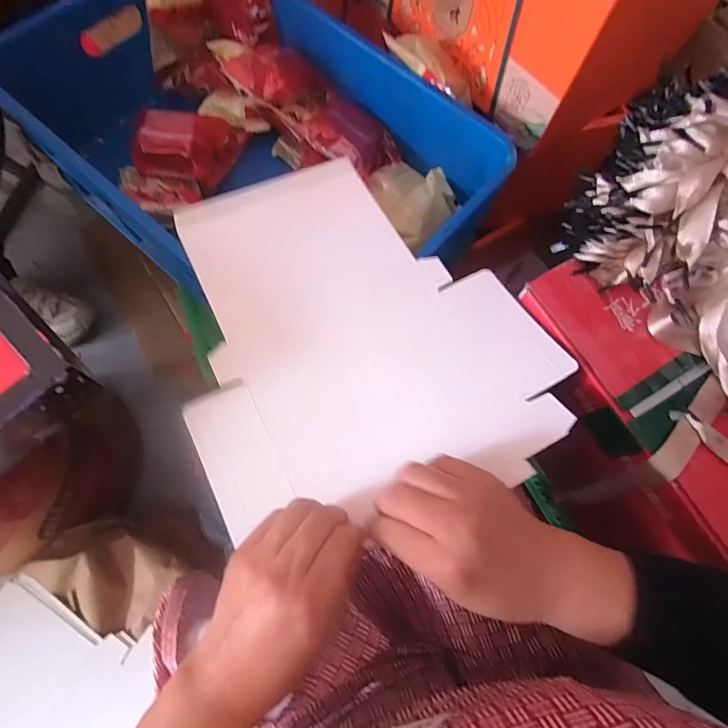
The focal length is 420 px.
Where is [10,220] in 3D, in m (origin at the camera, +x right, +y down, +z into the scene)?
(-0.728, -0.295, 0.867)

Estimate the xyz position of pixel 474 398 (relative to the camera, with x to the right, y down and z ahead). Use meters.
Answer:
(0.089, 0.028, 0.341)

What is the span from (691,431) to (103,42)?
794mm

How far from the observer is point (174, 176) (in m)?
0.56

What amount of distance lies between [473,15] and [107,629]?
83.8cm

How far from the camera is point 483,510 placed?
0.24 meters

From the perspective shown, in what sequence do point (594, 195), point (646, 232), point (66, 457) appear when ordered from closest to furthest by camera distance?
point (646, 232) → point (594, 195) → point (66, 457)

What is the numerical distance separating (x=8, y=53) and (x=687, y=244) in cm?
71.1

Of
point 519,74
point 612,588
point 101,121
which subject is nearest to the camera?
point 612,588

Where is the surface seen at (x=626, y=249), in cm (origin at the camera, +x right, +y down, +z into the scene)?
(21.9, -9.6, 35.3)

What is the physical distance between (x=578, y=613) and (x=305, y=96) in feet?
2.12

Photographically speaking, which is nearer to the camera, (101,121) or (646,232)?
(646,232)

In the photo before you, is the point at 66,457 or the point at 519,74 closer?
the point at 519,74

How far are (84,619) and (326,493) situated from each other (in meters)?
0.42

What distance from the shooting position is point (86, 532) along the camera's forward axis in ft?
1.90

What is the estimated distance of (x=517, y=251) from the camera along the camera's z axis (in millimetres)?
791

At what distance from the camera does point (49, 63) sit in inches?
20.25

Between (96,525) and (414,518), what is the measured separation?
21.39 inches

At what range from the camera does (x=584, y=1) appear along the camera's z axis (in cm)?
37.1

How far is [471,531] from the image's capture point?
23.2 cm

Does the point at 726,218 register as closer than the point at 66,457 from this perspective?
Yes

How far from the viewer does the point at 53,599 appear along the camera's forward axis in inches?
20.52

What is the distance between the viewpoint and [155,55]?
586 millimetres
